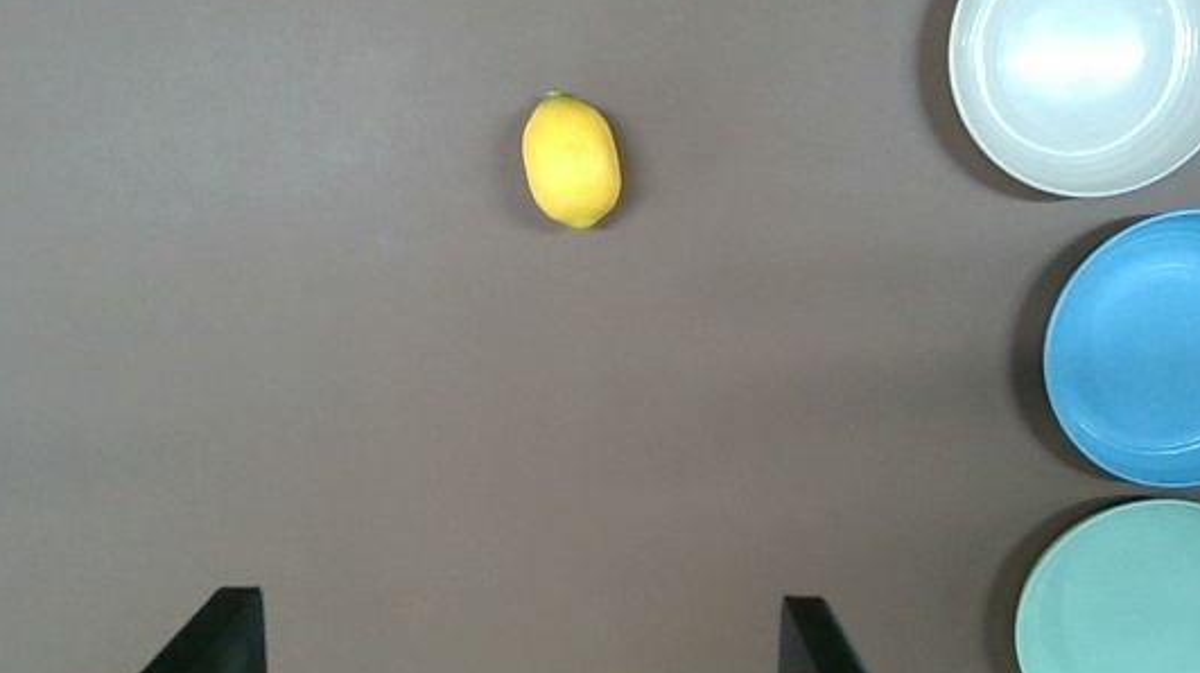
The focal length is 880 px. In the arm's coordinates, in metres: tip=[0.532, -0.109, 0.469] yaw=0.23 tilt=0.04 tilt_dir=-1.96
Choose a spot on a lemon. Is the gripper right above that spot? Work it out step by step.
Lemon: at (568, 150)
Spot straight below the gripper: (579, 317)
Gap right in the picture ~ -0.004 m
Gap up in the picture ~ 0.116 m
Picture right, in the arm's axes = (cos(yaw), sin(yaw)) = (cos(0.23), sin(0.23)) = (0.974, 0.228)
Picture up, in the arm's axes = (-sin(yaw), cos(yaw)) = (-0.228, 0.974)
Move = gap right * picture right + gap up * picture up = -0.004 * (0.974, 0.228) + 0.116 * (-0.228, 0.974) = (-0.030, 0.112) m
New position = tip + move = (0.532, -0.109) + (-0.030, 0.112) = (0.502, 0.003) m
Distance to move = sqrt((-0.030)**2 + 0.112**2) = 0.116 m
Lined up (within 0.02 m)? 0.116 >= 0.02, so no
